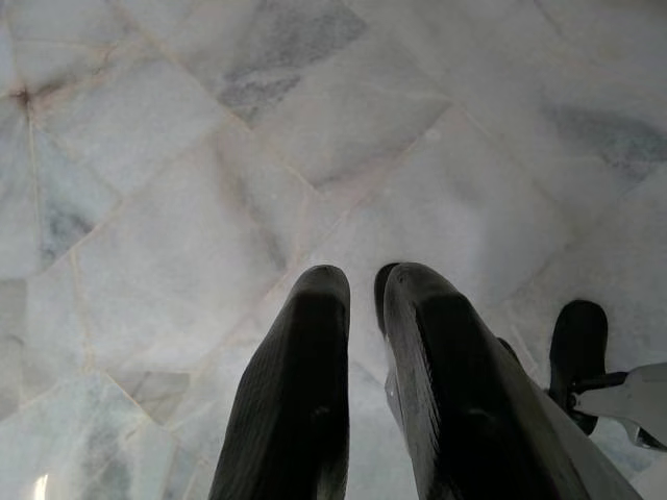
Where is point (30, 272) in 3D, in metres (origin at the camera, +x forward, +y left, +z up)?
(0.733, 0.536, -0.040)

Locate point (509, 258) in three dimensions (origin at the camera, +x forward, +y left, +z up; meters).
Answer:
(0.654, -0.267, -0.014)

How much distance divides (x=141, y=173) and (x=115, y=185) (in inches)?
2.04

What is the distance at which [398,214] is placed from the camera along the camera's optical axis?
668 millimetres

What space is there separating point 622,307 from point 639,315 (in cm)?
2.6

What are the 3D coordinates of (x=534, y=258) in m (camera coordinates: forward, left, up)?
(0.651, -0.305, -0.014)

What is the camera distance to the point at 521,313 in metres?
0.652

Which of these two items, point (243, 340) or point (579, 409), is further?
point (243, 340)

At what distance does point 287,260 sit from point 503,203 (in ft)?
1.159

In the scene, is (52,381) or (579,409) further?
(52,381)

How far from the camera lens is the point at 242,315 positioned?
68.9 centimetres

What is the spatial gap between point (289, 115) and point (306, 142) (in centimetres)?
5.5

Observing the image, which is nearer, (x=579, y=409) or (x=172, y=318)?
(x=579, y=409)

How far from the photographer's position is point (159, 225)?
709 millimetres

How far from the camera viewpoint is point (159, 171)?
0.712 m

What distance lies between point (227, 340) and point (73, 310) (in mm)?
280

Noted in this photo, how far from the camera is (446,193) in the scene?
2.173 ft

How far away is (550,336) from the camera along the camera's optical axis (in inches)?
25.53

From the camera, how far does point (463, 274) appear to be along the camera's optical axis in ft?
2.161

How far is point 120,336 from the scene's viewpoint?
0.712 m

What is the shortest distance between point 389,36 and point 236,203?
36.8 centimetres
